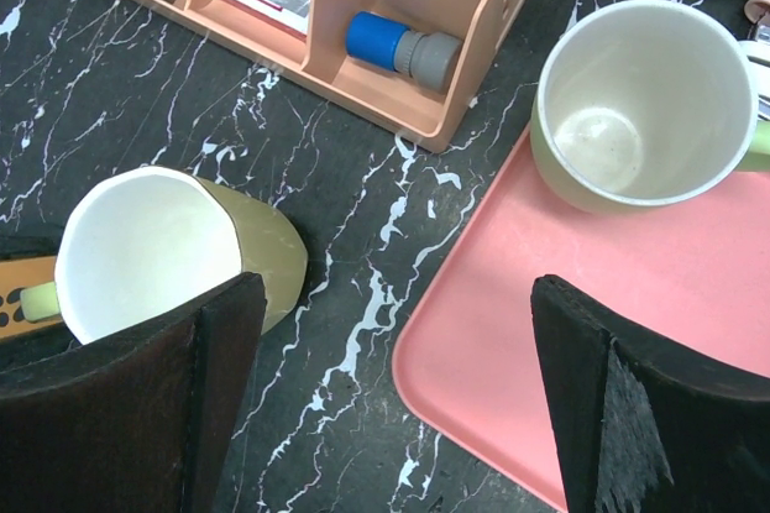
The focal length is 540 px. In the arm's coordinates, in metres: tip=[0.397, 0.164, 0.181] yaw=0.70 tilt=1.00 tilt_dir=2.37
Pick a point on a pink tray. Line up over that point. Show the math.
Pink tray: pixel (750, 271)
Spot straight below the gripper: (446, 286)
Error right in the picture: about 0.165 m
Error up in the picture: about 0.007 m
Picture right, in the arm's axes = (cos(yaw), sin(yaw)) = (cos(0.70), sin(0.70)) = (0.765, 0.644)
Picture up, in the arm's axes = (-sin(yaw), cos(yaw)) = (-0.644, 0.765)
Move = error right * picture right + error up * picture up = 0.165 * (0.765, 0.644) + 0.007 * (-0.644, 0.765) = (0.122, 0.112) m
New position = tip + move = (0.397, 0.164) + (0.122, 0.112) = (0.519, 0.276) m
Length of the move = sqrt(0.122^2 + 0.112^2) = 0.166 m
Lined up before the move (within 0.02 m)? 0.166 >= 0.02, so no
